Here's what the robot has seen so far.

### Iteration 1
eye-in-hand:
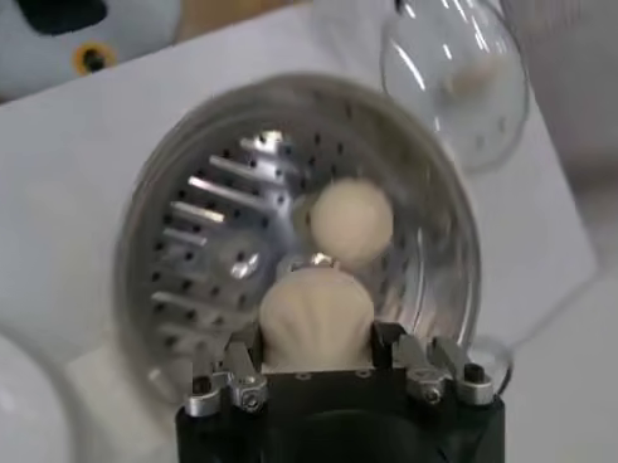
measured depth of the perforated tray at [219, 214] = 13.8 inches
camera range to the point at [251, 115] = 13.3 inches

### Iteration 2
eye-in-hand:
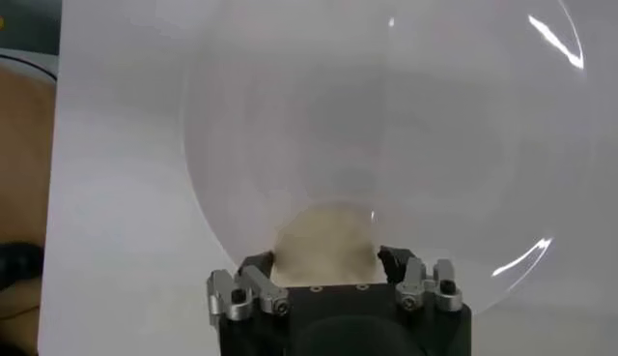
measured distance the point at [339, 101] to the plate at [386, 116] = 1.6 inches
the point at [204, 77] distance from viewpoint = 9.4 inches
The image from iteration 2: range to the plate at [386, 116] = 10.0 inches
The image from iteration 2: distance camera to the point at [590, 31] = 10.3 inches
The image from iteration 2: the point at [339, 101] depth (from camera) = 9.9 inches
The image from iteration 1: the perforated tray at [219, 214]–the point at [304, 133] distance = 4.1 inches
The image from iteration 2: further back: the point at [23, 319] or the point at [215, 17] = the point at [23, 319]
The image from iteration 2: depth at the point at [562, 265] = 10.7 inches
